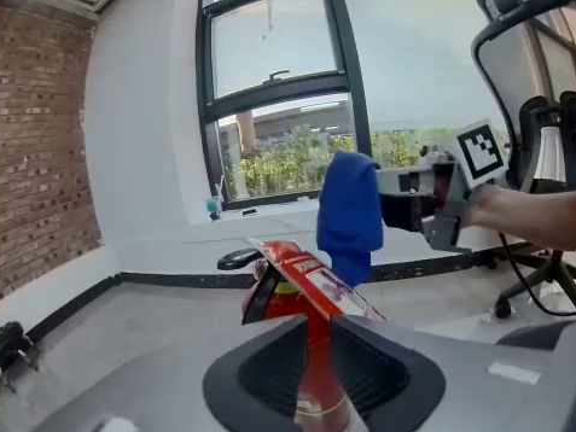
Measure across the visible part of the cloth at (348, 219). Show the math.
Actual size ≈ 7.5 cm
Edges: (316, 219), (382, 219)
Apparent size = 382 - 316 = 66 px
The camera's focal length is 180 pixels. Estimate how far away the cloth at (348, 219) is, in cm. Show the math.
Depth = focal length × actual size / apparent size = 180 × 7.5 / 66 = 20.5 cm
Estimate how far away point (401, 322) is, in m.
0.580
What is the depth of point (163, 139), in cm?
73.2
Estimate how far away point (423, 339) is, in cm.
6.7
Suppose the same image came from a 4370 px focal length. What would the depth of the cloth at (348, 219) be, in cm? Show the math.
Depth = focal length × actual size / apparent size = 4370 × 7.5 / 66 = 496.6 cm
